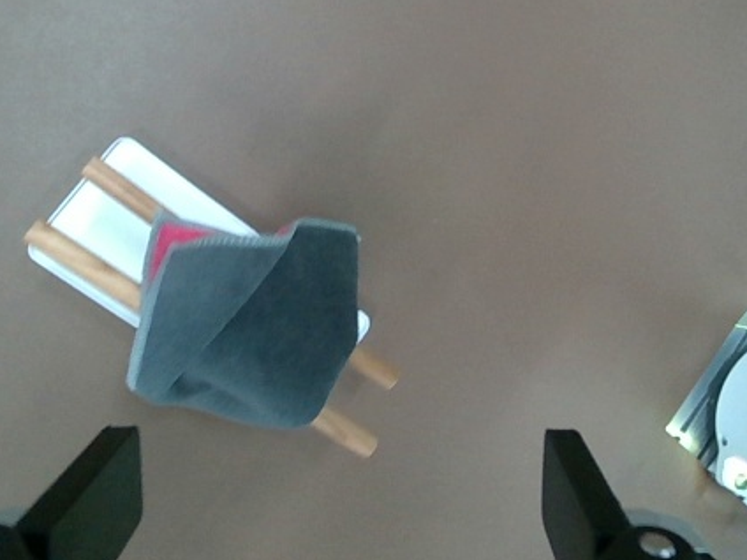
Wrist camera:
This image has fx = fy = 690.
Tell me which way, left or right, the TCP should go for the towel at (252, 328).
left
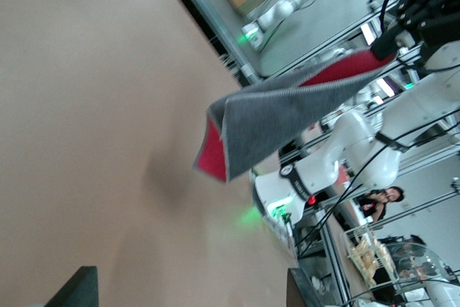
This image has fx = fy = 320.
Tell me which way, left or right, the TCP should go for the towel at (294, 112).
right
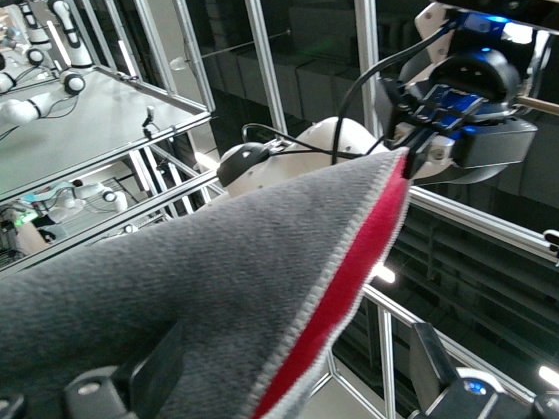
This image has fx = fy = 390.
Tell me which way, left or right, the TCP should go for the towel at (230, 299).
left
